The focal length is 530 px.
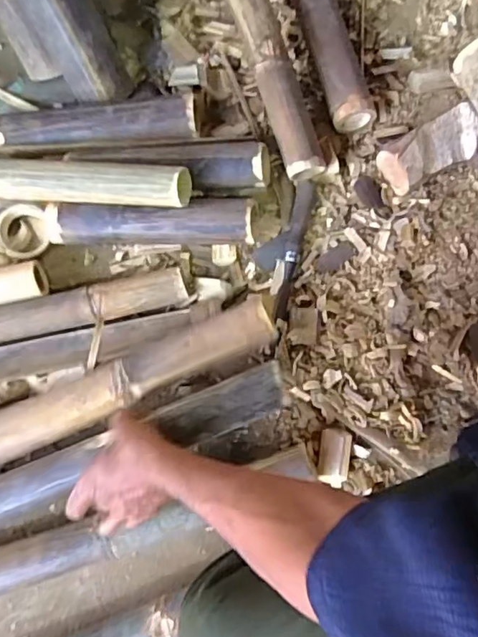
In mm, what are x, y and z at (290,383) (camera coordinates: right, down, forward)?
(69, 83, 675)

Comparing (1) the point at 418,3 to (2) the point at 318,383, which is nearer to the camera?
(2) the point at 318,383

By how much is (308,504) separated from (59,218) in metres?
0.50

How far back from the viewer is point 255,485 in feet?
1.39

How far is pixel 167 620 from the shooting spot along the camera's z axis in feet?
1.93

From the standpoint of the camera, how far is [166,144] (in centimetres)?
72.0

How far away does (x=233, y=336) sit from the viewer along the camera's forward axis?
62.0cm

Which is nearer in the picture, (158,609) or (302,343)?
(158,609)

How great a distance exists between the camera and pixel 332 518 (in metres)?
0.36

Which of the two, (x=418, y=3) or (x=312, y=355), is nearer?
(x=312, y=355)

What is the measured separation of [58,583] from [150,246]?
0.42 meters

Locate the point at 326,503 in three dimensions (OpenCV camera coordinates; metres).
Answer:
(0.065, 0.134, 0.380)

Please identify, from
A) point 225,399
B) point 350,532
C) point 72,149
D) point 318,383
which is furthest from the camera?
point 72,149

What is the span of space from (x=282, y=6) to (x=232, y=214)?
0.35m

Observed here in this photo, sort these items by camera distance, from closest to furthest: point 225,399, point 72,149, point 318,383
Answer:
point 225,399, point 318,383, point 72,149

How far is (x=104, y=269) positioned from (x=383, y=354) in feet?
1.28

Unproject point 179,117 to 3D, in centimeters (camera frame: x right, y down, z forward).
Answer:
(-7.2, -26.0, 70.9)

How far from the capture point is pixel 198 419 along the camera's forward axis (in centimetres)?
60.3

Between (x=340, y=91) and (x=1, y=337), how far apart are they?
0.53m

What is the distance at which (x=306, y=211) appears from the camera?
68.8cm

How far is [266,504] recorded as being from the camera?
0.40 meters

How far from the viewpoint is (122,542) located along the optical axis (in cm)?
61.7

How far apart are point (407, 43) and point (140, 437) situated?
0.66m
